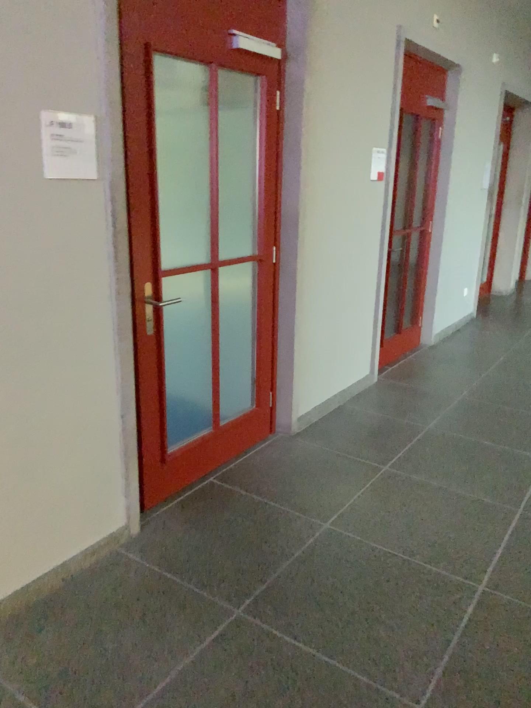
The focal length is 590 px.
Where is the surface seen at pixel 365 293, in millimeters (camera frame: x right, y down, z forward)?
(726, -383, 4223)

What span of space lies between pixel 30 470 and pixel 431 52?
413 centimetres

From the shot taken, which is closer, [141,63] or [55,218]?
[55,218]

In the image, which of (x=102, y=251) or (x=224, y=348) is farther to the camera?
(x=224, y=348)

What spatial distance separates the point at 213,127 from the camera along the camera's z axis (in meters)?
2.98

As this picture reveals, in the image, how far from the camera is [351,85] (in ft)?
11.5

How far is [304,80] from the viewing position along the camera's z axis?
10.2ft

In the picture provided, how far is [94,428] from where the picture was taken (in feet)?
7.53

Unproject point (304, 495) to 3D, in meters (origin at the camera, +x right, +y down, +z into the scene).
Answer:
(0.20, 0.74, 2.90)

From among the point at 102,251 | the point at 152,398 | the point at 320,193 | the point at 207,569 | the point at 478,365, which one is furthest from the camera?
the point at 478,365

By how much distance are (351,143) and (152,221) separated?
5.70ft

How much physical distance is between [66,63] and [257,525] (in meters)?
1.98

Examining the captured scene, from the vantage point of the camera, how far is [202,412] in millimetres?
2938

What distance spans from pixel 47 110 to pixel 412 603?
213 cm

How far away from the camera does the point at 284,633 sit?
201 cm

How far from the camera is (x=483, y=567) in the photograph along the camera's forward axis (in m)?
2.36

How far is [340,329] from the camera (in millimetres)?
3953

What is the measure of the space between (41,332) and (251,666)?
4.27 feet

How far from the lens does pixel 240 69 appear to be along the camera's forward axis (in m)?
2.70

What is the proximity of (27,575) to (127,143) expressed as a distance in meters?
1.66

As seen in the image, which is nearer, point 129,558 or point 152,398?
point 129,558

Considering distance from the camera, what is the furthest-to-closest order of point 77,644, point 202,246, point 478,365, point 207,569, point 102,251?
point 478,365 > point 202,246 > point 207,569 > point 102,251 > point 77,644

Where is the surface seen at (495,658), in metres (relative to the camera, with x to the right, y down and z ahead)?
(0.76, 1.03, 1.94)
